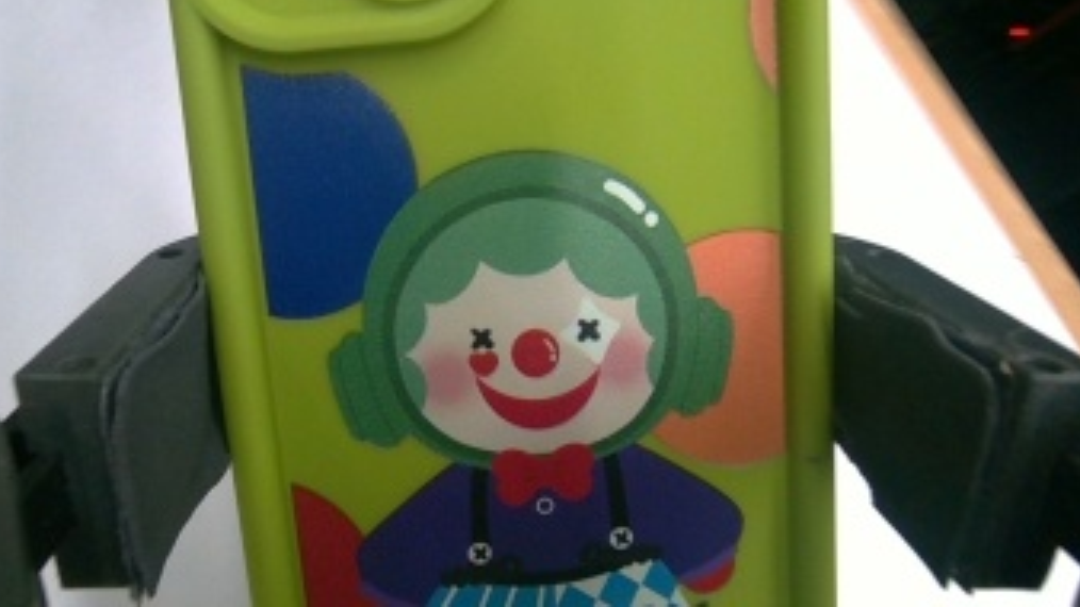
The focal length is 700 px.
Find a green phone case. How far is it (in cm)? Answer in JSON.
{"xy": [503, 94], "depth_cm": 7.7}
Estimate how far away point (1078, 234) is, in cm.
133.6
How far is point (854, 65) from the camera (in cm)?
39.5
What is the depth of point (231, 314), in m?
0.078
